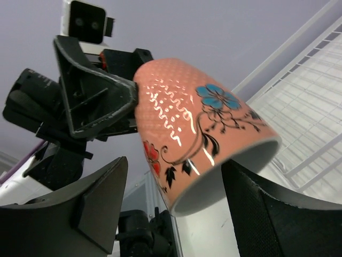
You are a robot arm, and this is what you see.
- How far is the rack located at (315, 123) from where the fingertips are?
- 16.5 in
